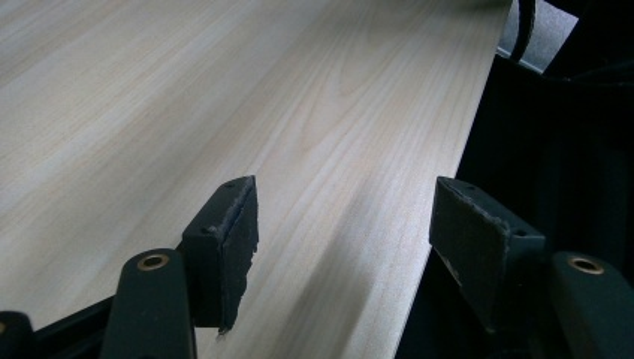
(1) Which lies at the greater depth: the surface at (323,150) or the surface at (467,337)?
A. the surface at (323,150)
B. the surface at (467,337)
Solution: B
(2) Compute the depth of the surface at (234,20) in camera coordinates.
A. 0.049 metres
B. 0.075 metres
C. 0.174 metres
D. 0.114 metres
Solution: C
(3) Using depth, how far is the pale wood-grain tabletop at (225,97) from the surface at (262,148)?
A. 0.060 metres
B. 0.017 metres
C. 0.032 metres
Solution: C
